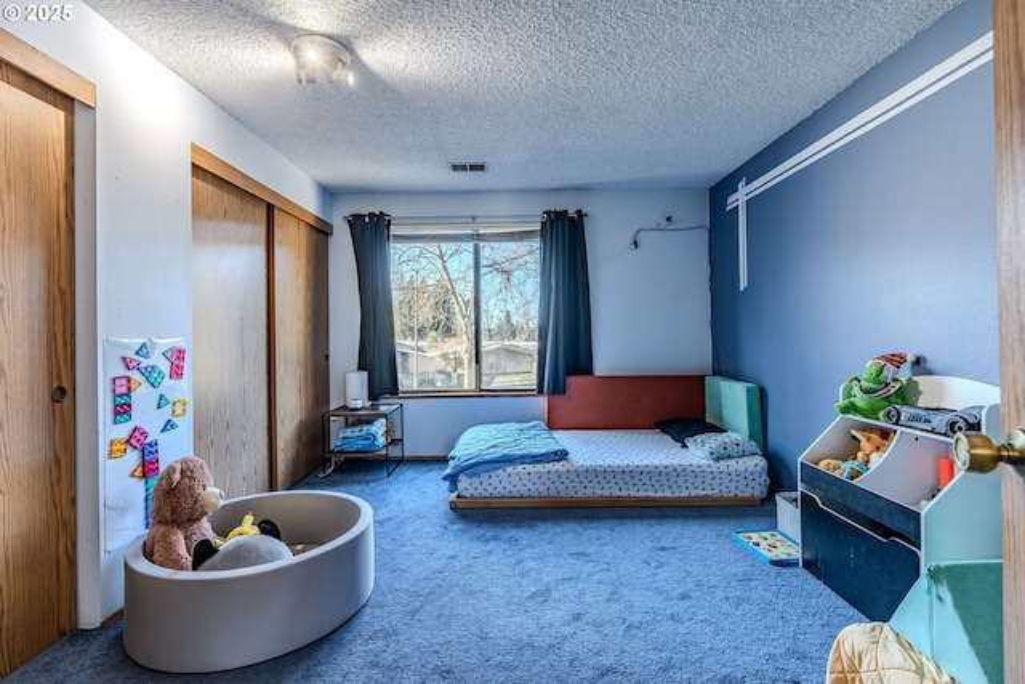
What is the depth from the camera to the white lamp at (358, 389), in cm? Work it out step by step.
Edges: (356, 370), (358, 409)
True size across the line of sight ≈ 31.1 cm
Size in the image = √((358 - 356)² + (409 - 370)²) = 39 px
Focal length ≈ 490 px
Distance from the camera = focal length × true size / size in the image = 490 × 31.1 / 39 = 390.7 cm
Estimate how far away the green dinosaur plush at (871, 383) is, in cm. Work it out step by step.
Edges: (837, 412), (913, 356)
True size across the line of sight ≈ 40.0 cm
Size in the image = √((913 - 837)² + (412 - 356)²) = 94 px
Distance from the camera = focal length × true size / size in the image = 490 × 40.0 / 94 = 208.5 cm
